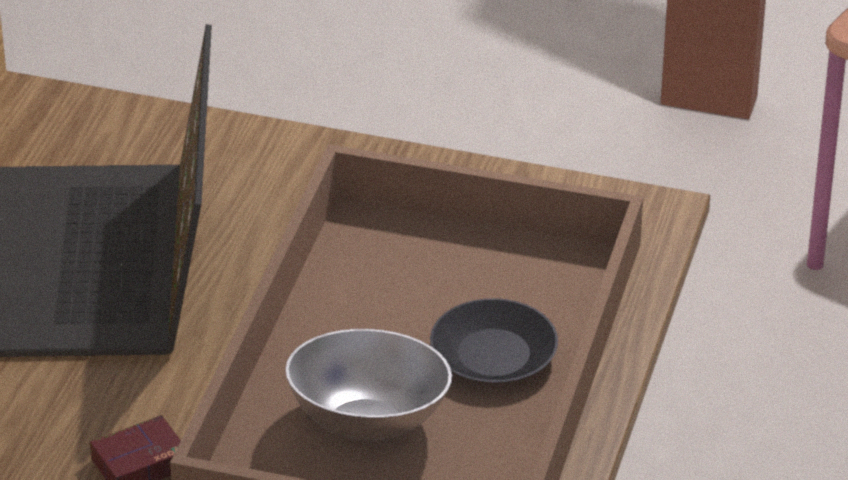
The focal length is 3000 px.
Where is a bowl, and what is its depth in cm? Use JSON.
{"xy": [368, 382], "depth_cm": 346.7}
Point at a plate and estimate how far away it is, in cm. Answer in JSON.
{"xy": [494, 339], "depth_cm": 354.4}
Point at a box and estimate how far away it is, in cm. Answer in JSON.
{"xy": [136, 451], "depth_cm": 336.0}
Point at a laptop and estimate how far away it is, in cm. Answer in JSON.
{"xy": [101, 249], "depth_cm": 366.5}
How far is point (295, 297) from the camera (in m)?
3.610
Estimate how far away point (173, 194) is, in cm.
375.2
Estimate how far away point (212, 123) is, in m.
3.889
